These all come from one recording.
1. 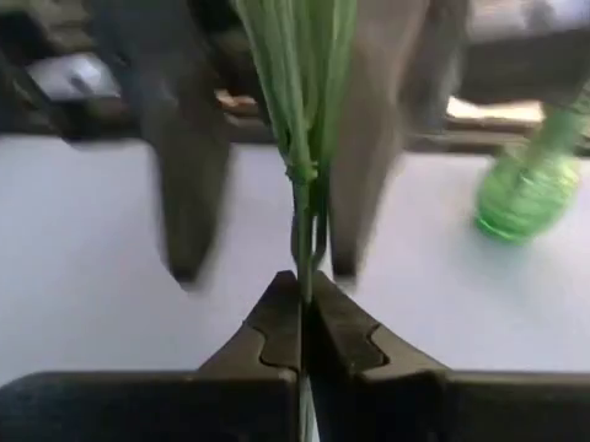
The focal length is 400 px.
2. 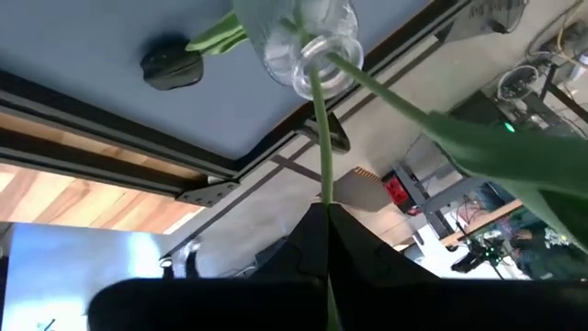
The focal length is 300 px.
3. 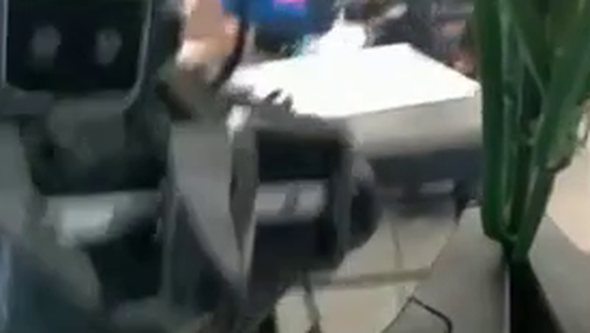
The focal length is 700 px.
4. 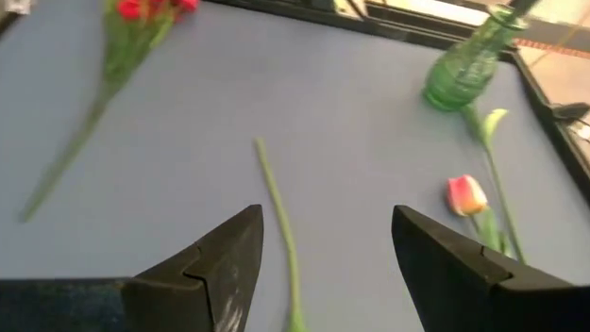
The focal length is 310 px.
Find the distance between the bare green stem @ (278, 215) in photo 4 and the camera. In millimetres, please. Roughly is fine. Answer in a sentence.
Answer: The bare green stem @ (278, 215) in photo 4 sits about 296 mm away.
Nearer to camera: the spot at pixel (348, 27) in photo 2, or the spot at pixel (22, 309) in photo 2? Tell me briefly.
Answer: the spot at pixel (348, 27) in photo 2
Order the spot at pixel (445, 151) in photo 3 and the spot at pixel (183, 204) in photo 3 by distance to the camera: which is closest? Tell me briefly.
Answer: That's the spot at pixel (183, 204) in photo 3.
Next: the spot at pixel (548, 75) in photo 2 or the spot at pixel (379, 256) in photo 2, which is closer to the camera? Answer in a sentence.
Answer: The closer one is the spot at pixel (379, 256) in photo 2.
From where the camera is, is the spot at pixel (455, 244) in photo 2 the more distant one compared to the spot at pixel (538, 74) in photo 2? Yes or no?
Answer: Yes
